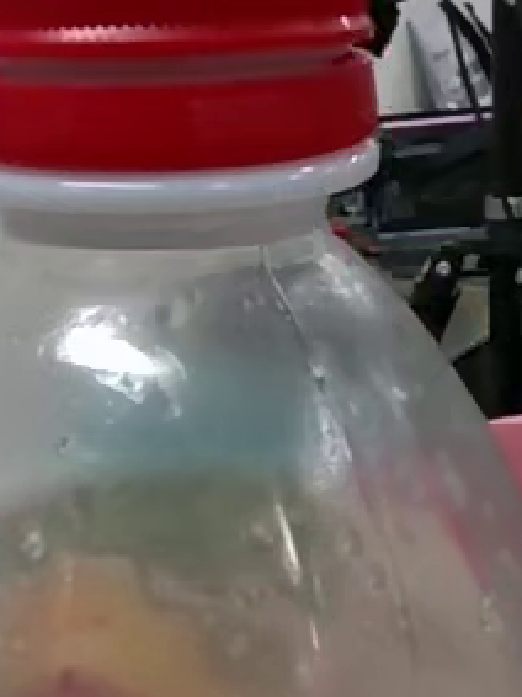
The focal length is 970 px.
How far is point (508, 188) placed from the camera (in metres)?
0.897

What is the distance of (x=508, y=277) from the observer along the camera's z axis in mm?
898

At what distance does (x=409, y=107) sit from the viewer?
2495 mm

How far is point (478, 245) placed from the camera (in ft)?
2.985

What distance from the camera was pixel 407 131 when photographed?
1.852 meters

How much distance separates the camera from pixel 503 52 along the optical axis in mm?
854
